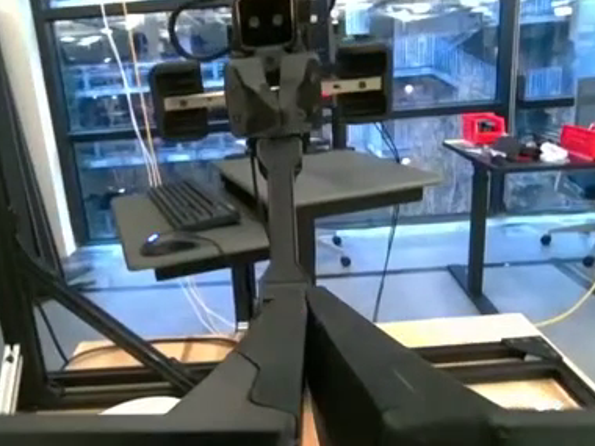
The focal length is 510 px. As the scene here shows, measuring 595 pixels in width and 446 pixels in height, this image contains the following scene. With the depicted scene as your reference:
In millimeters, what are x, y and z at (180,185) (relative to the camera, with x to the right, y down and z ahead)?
(-369, -119, 1576)

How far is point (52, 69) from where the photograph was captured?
11.209 ft

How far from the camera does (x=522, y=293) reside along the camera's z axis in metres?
2.895

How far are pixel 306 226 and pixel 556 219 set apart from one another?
310.6cm

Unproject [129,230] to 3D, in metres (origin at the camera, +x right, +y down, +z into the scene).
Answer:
(-0.419, 0.019, 1.230)

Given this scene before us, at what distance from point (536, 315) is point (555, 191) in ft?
4.733

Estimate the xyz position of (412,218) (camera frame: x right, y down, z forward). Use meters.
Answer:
(0.862, -0.037, 3.909)

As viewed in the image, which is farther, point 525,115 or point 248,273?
point 525,115

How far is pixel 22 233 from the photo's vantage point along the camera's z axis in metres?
0.631

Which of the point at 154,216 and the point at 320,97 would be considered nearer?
the point at 320,97

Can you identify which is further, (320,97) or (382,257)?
(382,257)

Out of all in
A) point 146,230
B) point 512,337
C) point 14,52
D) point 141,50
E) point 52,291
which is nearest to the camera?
point 52,291

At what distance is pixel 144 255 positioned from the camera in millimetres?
1071

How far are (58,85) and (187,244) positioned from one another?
294.4cm

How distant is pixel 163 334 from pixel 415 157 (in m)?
2.273

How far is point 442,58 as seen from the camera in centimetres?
368.6

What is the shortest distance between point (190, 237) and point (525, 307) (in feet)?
7.146

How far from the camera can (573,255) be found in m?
3.351

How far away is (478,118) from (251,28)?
2.652m

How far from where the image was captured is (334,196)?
1212 millimetres

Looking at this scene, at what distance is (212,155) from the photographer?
3656 millimetres

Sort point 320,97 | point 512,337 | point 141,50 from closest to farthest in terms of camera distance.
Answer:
point 320,97
point 512,337
point 141,50

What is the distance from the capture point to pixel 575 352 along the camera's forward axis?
2336mm
